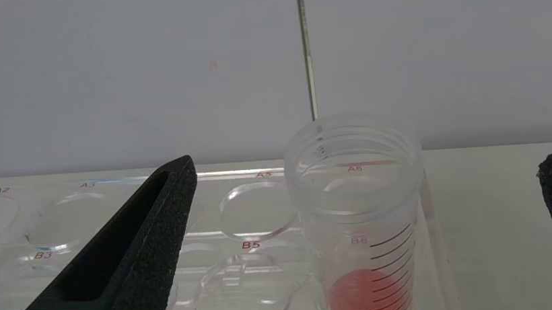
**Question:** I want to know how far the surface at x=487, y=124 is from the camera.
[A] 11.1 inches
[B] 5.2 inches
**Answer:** [A]

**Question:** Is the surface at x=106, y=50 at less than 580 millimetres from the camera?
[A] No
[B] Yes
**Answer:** [B]

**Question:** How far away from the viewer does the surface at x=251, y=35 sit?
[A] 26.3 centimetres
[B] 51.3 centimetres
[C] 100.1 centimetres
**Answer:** [A]

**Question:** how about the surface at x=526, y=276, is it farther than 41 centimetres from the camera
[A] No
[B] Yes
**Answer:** [A]

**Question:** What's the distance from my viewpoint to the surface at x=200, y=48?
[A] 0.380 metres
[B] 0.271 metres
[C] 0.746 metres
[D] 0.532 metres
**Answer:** [B]

